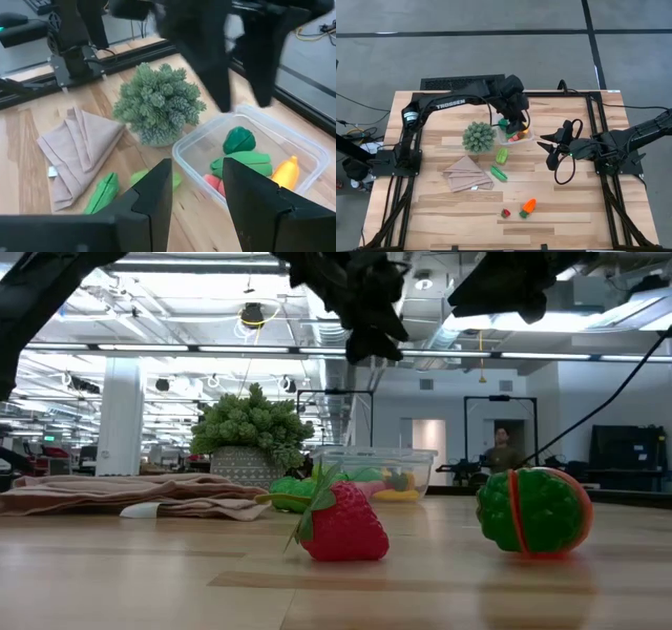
Input: Give me the range from the camera to the yellow banana located at (286, 172). Tell me briefly.
Output: It's roughly 32.1 cm from the lens.
Input: Is the surface at (115, 234) nearer to the point the photo was taken from than the green pepper located at (239, 140)?
Output: Yes.
Input: The surface at (106, 117) — depth? Tell me briefly.
Output: Roughly 51.3 cm from the viewpoint.
Input: How far is the surface at (114, 100) away from the surface at (115, 234)? Tell me briefly.
Output: I get 54.4 cm.
